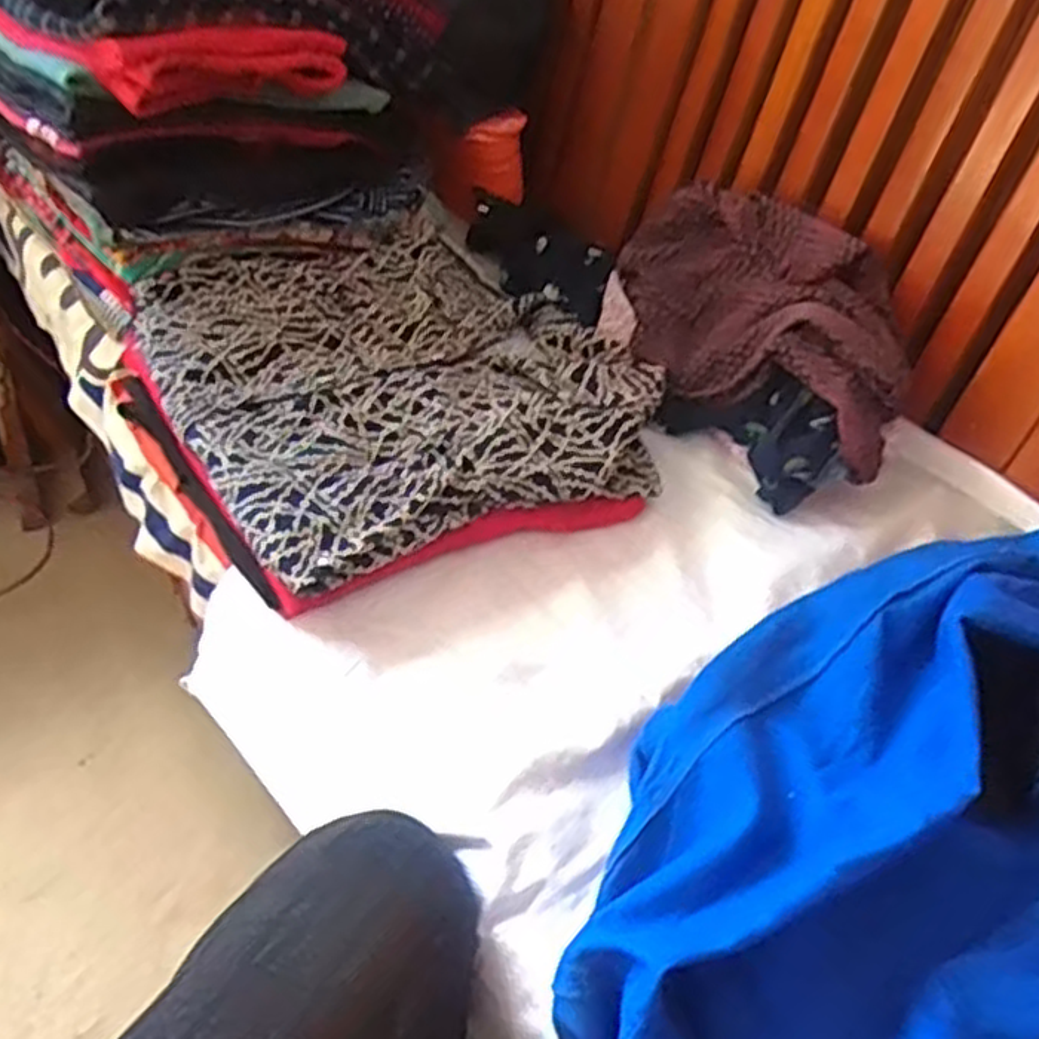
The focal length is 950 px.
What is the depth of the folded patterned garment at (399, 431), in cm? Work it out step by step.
Edges: (204, 486), (659, 370)
Physical size ≈ 36.2 cm
Apparent size = sqrt((659 - 204)^2 + (486 - 370)^2) = 470 px
Depth = focal length * physical size / apparent size = 950 * 36.2 / 470 = 73.2 cm
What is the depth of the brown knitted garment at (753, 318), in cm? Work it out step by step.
Edges: (621, 248), (907, 386)
Physical size ≈ 24.8 cm
Apparent size = sqrt((907 - 621)^2 + (386 - 248)^2) = 318 px
Depth = focal length * physical size / apparent size = 950 * 24.8 / 318 = 74.1 cm
